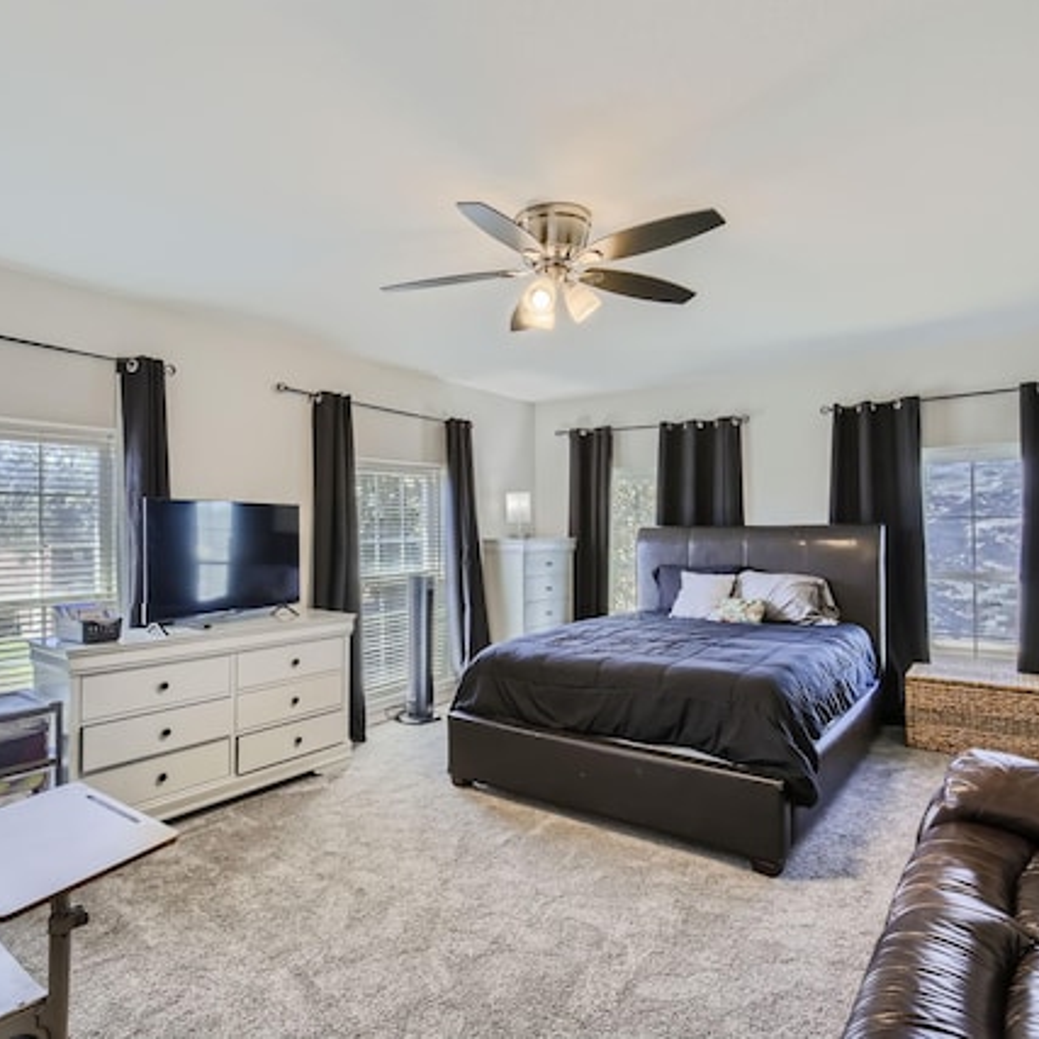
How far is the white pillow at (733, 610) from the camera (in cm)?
447.7
